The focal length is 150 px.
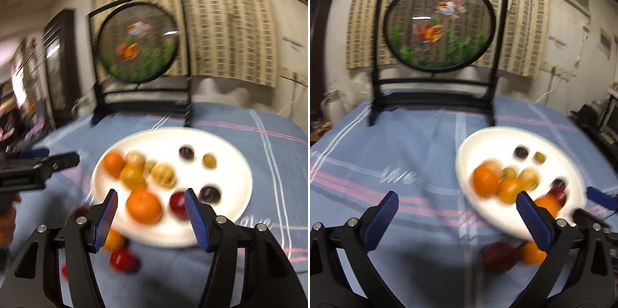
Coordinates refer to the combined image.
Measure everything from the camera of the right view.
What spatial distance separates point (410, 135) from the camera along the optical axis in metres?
0.305

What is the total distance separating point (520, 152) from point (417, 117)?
277 mm

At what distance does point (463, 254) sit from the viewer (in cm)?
14.3

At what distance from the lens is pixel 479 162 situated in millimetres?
261

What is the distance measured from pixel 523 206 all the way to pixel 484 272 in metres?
0.104

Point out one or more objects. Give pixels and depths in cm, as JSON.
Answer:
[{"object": "plate", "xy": [487, 142], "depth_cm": 29.8}, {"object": "dark red fruit", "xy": [500, 257], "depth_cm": 12.1}, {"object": "blue striped tablecloth", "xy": [385, 154], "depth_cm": 25.2}, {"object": "black stand", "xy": [433, 94], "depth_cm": 38.4}, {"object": "orange", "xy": [532, 254], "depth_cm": 12.7}]

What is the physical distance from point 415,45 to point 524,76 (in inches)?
32.11

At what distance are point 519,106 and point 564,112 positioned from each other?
948mm

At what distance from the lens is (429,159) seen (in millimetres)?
260

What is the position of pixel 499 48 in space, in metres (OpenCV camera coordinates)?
(0.100, -0.284, 0.311)

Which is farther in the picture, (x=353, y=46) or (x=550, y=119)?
(x=353, y=46)

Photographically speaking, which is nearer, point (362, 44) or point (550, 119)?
point (550, 119)

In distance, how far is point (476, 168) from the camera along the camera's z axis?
19.6 cm

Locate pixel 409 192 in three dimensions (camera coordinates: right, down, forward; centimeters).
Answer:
(-7.6, 5.5, 19.1)

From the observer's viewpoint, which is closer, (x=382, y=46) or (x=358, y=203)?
(x=358, y=203)

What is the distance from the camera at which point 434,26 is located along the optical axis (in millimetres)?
254

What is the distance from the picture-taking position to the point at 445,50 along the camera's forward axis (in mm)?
305

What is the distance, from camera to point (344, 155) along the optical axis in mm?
225
